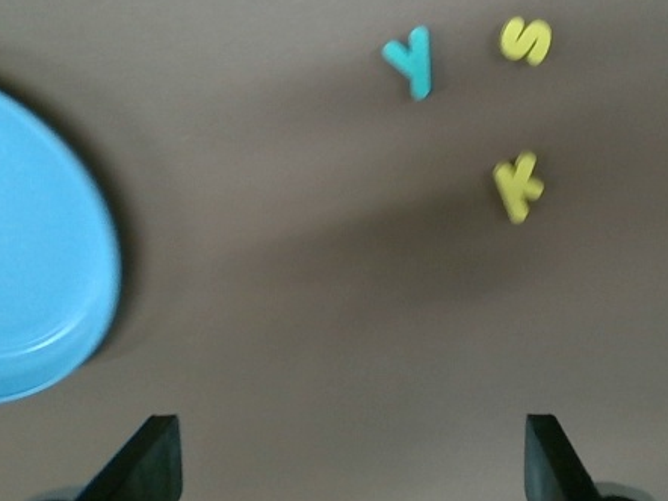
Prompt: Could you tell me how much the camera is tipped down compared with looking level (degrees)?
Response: ~66 degrees

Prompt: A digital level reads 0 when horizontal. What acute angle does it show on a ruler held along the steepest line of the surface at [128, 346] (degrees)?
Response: ~0 degrees

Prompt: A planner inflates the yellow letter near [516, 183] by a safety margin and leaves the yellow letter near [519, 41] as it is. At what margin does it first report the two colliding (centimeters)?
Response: ~5 cm

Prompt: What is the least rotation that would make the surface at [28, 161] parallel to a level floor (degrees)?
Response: ~16 degrees

